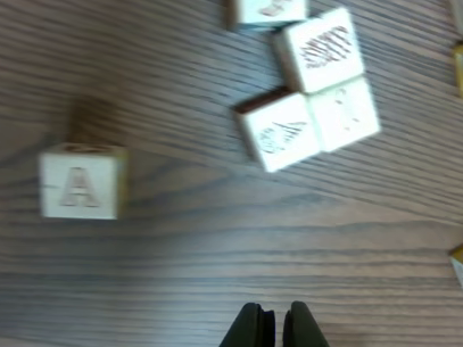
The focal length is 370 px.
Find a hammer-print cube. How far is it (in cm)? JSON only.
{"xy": [316, 43], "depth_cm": 16.4}
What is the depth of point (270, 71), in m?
0.19
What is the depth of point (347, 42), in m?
0.17
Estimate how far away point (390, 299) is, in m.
0.25
